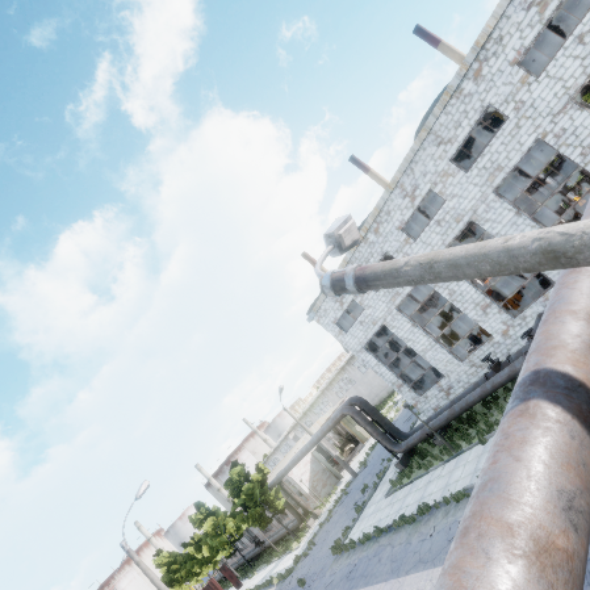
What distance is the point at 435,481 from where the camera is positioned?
64.2 feet

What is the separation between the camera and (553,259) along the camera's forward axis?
278 cm

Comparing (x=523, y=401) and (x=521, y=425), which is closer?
(x=521, y=425)

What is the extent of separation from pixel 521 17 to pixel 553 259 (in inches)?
733

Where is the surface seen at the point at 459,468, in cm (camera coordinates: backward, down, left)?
(-1832, 780, -739)

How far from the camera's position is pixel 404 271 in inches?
139

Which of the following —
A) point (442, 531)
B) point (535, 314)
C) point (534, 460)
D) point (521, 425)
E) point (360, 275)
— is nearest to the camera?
point (534, 460)

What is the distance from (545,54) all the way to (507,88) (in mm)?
18175

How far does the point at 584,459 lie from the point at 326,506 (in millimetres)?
40200

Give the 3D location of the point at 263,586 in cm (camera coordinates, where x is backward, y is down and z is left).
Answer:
(-3473, 2490, 262)

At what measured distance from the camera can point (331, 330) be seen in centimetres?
3032

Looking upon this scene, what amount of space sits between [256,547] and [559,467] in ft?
185

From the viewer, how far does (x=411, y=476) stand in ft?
76.4

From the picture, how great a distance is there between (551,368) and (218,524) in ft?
174

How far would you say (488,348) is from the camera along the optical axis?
23498 mm

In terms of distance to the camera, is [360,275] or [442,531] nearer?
[360,275]

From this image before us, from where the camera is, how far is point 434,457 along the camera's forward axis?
2149 cm

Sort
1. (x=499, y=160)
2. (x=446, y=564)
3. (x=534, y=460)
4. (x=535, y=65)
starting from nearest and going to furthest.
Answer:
(x=446, y=564), (x=534, y=460), (x=499, y=160), (x=535, y=65)

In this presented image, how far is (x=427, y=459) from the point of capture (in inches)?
912

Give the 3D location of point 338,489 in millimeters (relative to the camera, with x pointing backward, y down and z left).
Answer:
(-39168, 18614, -4207)

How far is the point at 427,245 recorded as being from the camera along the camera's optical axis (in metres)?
22.9

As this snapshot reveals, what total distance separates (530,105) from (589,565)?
54.6ft

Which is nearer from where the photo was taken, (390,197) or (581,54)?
(581,54)
